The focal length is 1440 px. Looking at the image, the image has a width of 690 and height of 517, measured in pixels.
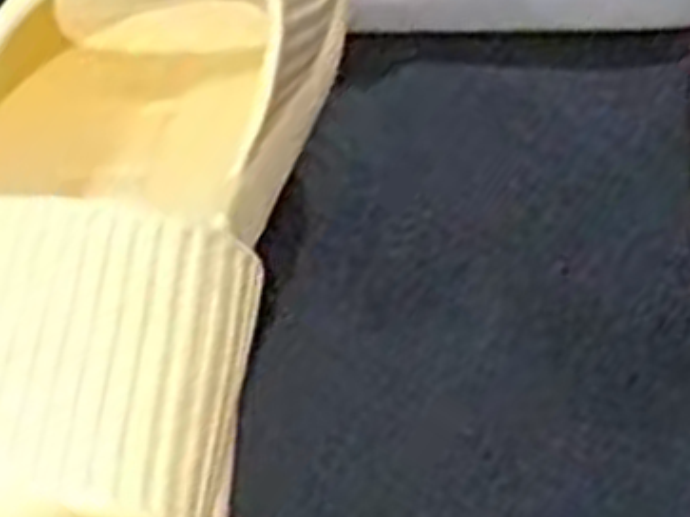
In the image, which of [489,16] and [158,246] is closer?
[158,246]

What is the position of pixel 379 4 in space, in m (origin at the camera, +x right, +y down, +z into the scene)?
(0.012, -0.093, 0.542)

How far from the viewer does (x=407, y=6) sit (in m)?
0.55

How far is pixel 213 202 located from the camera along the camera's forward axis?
1.220ft

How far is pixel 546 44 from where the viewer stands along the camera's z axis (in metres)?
0.56

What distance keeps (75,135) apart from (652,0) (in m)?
0.26

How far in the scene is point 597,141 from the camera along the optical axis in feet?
1.67

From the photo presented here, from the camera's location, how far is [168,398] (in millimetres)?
321

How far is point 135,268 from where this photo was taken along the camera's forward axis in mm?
329

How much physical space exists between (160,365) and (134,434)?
0.056 feet

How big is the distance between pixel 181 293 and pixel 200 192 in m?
0.05

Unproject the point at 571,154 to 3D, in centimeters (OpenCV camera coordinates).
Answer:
(7.7, -3.5, 50.8)

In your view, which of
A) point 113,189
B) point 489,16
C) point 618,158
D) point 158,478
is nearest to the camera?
point 158,478

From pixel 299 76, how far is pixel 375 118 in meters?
0.11

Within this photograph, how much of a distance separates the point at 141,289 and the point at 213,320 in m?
0.02

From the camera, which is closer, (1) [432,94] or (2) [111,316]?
(2) [111,316]

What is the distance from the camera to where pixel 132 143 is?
407mm

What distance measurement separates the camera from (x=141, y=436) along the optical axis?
31.6cm

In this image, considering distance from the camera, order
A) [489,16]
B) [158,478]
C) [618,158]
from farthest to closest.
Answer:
1. [489,16]
2. [618,158]
3. [158,478]

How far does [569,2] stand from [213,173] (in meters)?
0.23

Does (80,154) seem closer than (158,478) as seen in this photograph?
No

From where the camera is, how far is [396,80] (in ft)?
1.72

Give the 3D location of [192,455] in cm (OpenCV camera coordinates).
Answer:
(-3.4, 4.4, 32.1)
